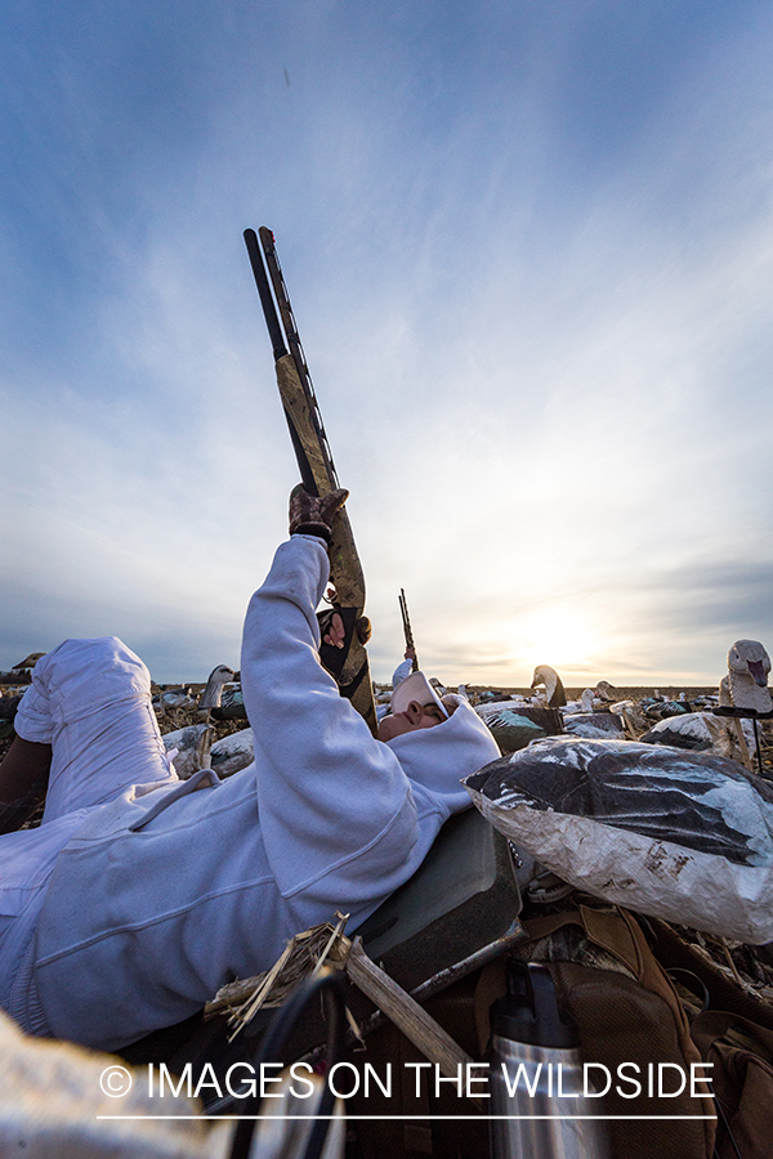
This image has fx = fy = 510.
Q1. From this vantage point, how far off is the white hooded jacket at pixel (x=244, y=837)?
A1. Around 74.8 centimetres.

